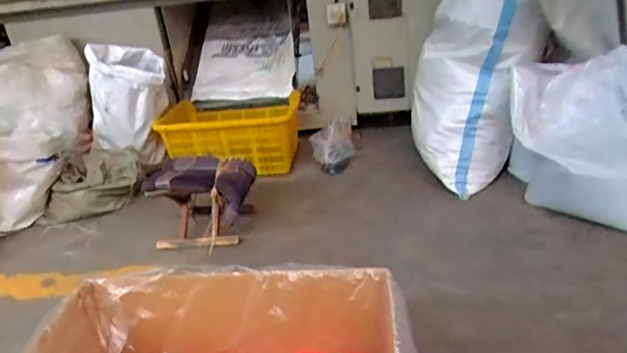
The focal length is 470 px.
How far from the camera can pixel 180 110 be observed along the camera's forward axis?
2089 millimetres

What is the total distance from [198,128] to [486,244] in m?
1.186

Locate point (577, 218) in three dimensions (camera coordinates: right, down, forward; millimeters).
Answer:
(852, 136, 1526)

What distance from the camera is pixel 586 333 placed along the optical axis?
1084mm

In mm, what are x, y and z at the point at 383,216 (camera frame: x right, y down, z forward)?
(232, 132, 1580)

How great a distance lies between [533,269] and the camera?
1286 mm

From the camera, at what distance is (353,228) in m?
1.546

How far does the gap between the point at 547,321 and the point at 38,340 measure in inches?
41.88

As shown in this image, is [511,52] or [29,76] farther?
[29,76]

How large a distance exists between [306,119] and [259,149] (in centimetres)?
53.3

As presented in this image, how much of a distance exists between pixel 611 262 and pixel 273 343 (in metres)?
0.973

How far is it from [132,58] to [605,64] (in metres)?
1.784

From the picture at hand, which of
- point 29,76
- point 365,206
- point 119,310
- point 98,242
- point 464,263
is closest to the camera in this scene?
point 119,310

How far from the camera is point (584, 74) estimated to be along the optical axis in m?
1.628

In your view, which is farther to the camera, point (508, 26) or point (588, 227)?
point (508, 26)

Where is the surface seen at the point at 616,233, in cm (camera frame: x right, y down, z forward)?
(90.0, 16.9, 140.4)

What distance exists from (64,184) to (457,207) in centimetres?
143.1

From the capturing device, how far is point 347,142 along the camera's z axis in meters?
2.054

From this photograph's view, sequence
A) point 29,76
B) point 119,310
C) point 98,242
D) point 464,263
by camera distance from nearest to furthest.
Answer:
point 119,310 < point 464,263 < point 98,242 < point 29,76

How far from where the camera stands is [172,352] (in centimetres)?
92.3

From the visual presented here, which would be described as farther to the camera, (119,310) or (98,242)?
(98,242)

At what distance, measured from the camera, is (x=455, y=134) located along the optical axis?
1.711 meters

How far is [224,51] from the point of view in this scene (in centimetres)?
240.6
